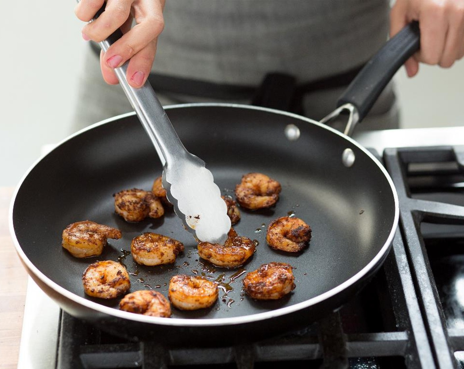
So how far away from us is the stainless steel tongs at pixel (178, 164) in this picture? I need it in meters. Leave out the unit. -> 0.65
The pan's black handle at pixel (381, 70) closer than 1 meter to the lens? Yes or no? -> Yes.
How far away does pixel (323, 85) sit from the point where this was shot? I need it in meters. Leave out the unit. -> 0.84
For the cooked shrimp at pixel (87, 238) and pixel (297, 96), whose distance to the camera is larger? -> pixel (297, 96)
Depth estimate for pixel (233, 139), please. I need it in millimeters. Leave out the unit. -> 765
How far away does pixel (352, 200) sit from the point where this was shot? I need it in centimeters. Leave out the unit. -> 70
